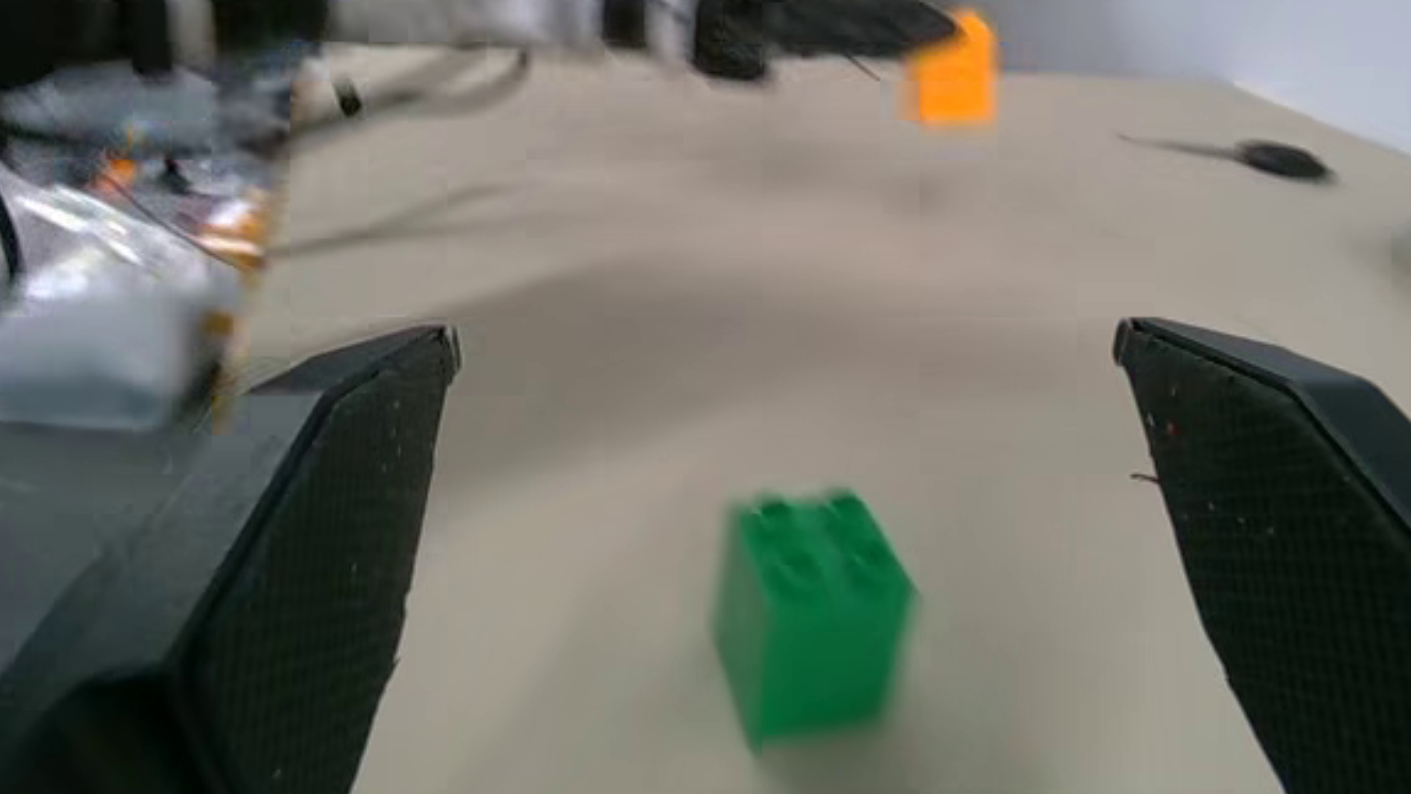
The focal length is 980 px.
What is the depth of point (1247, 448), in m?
0.08
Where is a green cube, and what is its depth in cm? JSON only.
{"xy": [814, 586], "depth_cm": 18.8}
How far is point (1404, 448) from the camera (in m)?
0.07
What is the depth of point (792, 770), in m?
0.19
